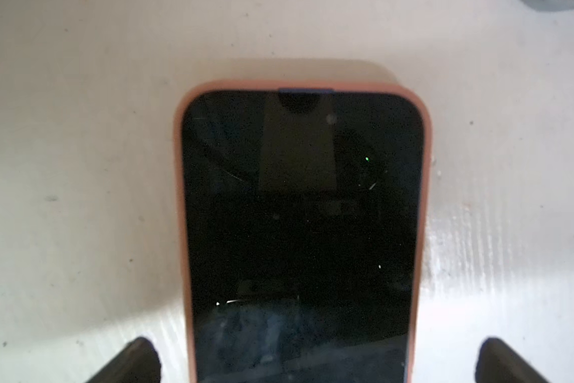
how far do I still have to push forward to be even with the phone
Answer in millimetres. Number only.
22

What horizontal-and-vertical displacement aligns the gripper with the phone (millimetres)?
left 4 / up 16

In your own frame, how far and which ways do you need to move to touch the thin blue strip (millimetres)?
left 3 / up 63 / forward 34

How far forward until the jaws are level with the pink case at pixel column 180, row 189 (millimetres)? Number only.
24

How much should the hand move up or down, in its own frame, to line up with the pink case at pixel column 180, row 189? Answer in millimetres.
up 38

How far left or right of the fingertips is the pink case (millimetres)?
left 40

